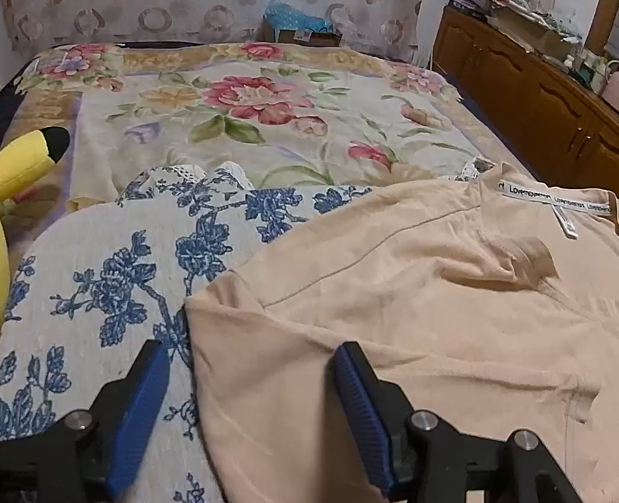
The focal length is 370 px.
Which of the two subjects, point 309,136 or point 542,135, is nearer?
point 309,136

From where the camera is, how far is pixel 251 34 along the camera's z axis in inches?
63.12

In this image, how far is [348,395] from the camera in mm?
99

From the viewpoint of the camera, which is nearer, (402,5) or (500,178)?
(500,178)

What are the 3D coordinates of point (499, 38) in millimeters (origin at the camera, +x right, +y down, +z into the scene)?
(991, -1039, 1412)

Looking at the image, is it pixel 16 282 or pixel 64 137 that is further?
pixel 64 137

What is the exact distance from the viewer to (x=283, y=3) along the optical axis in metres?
1.51

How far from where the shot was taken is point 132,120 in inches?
26.93

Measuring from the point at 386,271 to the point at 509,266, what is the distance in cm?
7.4

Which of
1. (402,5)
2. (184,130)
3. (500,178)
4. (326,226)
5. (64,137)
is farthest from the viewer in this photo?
(402,5)

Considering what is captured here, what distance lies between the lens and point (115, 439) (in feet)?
0.21

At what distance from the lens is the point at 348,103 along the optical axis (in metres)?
0.92

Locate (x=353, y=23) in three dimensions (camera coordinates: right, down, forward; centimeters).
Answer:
(27.7, -120.0, 166.2)

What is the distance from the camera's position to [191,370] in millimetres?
121

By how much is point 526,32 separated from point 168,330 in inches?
74.62

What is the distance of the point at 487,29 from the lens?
147.4cm

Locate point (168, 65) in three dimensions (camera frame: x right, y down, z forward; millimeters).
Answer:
(-387, -539, 894)

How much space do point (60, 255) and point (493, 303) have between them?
206 mm

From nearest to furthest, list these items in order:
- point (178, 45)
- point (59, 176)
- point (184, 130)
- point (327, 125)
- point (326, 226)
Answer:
point (326, 226) < point (59, 176) < point (184, 130) < point (327, 125) < point (178, 45)

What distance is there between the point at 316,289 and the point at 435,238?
0.241 feet

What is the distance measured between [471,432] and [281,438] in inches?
2.92

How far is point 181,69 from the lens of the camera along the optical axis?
2.939ft

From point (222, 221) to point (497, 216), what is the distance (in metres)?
0.16
